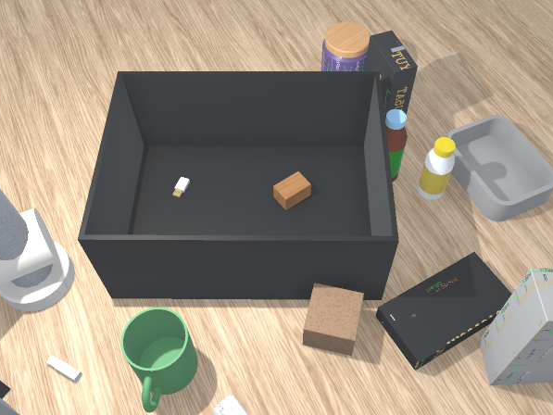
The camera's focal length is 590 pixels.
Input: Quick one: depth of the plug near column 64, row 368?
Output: Around 81.0 centimeters
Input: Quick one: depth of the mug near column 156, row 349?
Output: Around 83.0 centimeters
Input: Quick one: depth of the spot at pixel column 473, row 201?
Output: Around 96.3 centimeters
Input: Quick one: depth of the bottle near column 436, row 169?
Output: Around 90.4 centimeters
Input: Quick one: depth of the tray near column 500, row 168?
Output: Around 99.9 centimeters
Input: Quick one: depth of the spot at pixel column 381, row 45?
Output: Around 92.8 centimeters
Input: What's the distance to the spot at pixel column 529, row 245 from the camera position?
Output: Around 91.7 centimeters
